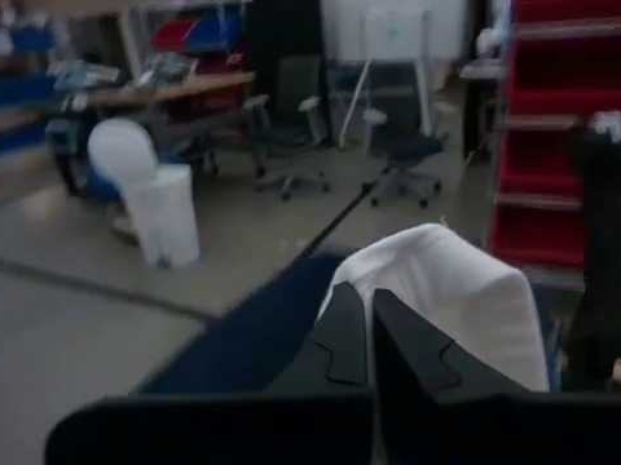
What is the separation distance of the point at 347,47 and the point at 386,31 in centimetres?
33.9

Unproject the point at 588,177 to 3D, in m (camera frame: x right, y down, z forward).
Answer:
(0.340, -0.067, 0.489)

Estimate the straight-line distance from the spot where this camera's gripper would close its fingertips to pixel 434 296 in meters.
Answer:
0.018

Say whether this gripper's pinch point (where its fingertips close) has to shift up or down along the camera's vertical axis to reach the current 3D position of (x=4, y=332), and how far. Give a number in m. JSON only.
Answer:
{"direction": "down", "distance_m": 0.475}

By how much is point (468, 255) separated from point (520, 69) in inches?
74.06

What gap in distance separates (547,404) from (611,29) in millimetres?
1877

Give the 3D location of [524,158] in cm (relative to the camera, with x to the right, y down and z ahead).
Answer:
(91.9, -31.9, 173.6)

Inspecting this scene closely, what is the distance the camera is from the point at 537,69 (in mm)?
1633

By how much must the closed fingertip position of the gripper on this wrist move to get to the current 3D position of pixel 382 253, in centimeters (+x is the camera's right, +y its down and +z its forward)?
(0.3, -1.4, 0.7)

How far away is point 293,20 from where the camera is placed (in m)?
3.314

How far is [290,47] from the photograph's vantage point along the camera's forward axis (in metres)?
3.373

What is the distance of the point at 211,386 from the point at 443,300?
1.237ft

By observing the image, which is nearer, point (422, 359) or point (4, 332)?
point (422, 359)

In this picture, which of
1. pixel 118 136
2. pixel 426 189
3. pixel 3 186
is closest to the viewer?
pixel 118 136

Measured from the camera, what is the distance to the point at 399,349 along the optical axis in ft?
0.241

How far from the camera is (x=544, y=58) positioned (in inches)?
63.86

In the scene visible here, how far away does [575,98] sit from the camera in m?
1.516

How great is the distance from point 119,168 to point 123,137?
161 mm

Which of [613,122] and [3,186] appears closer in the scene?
[613,122]

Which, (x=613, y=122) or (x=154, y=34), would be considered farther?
(x=154, y=34)

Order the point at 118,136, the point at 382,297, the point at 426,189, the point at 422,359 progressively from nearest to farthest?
1. the point at 422,359
2. the point at 382,297
3. the point at 118,136
4. the point at 426,189

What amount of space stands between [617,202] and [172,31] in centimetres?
385.4

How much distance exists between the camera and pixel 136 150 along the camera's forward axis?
2.127 metres

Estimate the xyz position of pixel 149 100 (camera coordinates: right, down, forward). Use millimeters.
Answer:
(-1002, -828, 2686)

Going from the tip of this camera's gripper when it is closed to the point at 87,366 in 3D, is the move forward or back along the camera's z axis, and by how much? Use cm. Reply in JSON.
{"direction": "forward", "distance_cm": 174.0}

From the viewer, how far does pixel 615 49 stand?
1.501 m

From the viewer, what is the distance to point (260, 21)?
338.7cm
